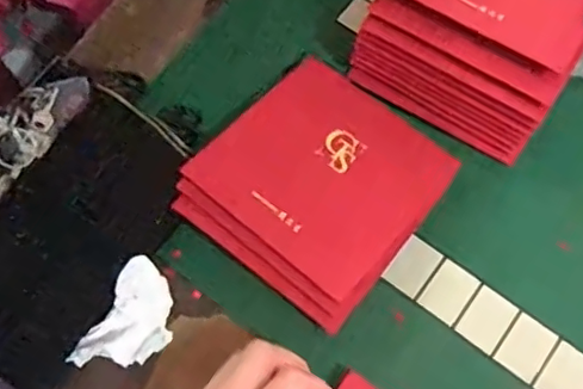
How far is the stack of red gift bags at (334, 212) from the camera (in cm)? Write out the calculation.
Opposite edges: (229, 125), (396, 255)
Real size: about 14.8 cm
Size in pixels = sqrt((396 - 229)^2 + (255 - 125)^2) = 212 px
Focal length: about 670 px
Distance from the camera = focal length * real size / size in pixels = 670 * 14.8 / 212 = 46.8 cm
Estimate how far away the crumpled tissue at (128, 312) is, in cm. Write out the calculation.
Opposite edges: (147, 256), (77, 367)
Real size: about 8.7 cm
Size in pixels = sqrt((147 - 77)^2 + (367 - 256)^2) = 131 px
Distance from the camera = focal length * real size / size in pixels = 670 * 8.7 / 131 = 44.5 cm
